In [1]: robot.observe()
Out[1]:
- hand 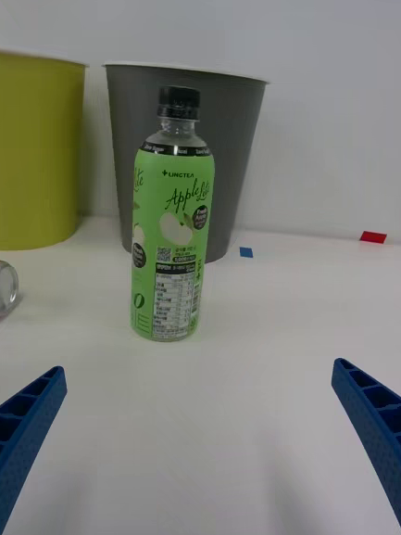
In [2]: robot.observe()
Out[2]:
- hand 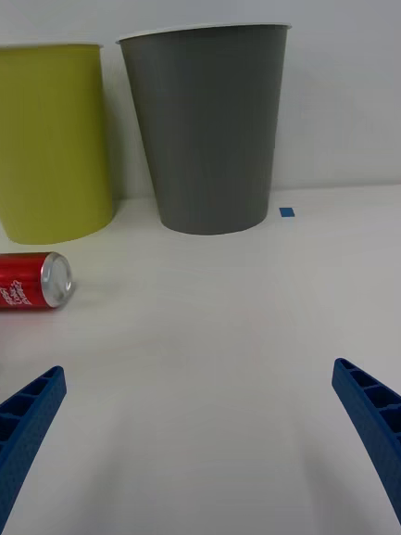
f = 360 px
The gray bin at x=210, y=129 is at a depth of 405 millimeters.
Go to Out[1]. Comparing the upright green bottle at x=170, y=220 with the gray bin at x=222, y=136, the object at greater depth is the gray bin.
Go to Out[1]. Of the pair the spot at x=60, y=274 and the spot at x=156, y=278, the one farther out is the spot at x=60, y=274.
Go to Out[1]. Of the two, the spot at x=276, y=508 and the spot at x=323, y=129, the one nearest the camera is the spot at x=276, y=508.
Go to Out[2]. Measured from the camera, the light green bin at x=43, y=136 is 418 millimeters away.
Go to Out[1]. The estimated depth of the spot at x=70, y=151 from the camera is 470 millimeters.
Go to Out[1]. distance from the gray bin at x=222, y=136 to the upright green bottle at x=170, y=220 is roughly 183 millimeters
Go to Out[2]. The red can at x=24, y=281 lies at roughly 324 millimeters from the camera.
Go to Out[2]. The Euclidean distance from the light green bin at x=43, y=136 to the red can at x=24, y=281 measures 190 millimeters.
